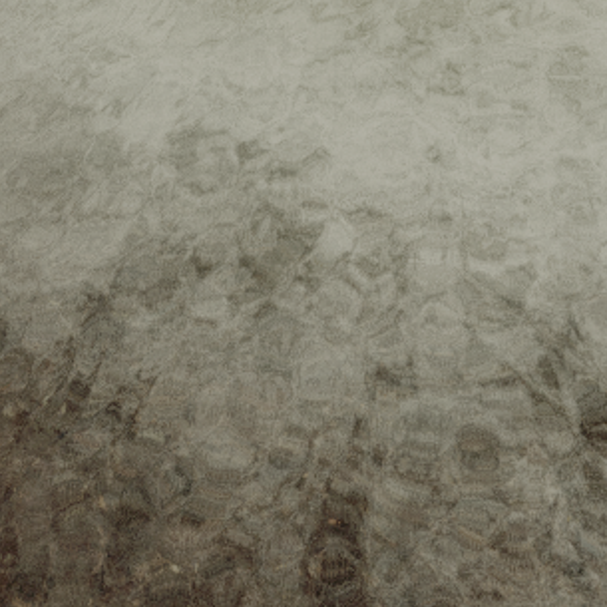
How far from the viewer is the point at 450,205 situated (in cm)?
409

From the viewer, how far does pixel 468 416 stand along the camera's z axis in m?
3.28

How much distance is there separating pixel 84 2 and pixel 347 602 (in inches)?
241

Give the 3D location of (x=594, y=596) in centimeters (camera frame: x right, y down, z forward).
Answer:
(105, 107, 283)

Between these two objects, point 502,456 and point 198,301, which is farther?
point 198,301

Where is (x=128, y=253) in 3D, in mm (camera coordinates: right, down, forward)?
(-1163, -334, 4041)

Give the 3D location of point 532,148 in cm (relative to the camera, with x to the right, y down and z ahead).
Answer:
(143, -103, 433)

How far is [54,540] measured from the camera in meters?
3.00

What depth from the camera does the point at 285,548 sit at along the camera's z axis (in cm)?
296

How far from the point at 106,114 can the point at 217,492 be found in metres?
3.34

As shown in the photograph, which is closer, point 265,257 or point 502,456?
point 502,456

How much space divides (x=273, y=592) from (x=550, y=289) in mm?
2081

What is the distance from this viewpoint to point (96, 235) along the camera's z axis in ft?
13.7

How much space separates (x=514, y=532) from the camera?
9.75 feet

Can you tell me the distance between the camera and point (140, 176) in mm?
4491

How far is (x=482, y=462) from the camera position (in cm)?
314

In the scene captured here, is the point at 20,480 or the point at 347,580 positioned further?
the point at 20,480

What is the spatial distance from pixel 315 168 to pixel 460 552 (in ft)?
8.15

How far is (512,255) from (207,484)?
209cm

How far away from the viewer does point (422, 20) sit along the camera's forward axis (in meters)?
5.36

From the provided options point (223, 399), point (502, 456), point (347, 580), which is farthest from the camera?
point (223, 399)

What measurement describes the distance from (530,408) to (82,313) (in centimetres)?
246

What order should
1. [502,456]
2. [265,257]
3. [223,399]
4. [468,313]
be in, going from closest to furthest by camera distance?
[502,456]
[223,399]
[468,313]
[265,257]
